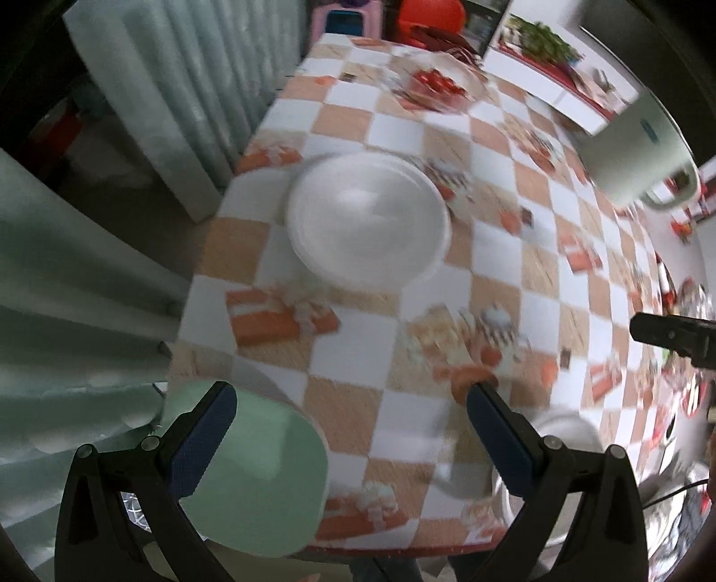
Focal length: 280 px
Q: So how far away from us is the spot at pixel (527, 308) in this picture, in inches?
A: Looks like 9.9 inches.
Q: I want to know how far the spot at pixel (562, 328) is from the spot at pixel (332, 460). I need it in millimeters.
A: Roughly 283 millimeters.
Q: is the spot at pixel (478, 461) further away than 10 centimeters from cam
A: yes
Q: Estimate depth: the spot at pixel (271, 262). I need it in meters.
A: It's 0.235 meters away.
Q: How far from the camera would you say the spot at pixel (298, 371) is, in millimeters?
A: Looks like 221 millimeters.
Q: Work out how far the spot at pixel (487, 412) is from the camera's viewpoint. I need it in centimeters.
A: 8.5 centimeters from the camera.
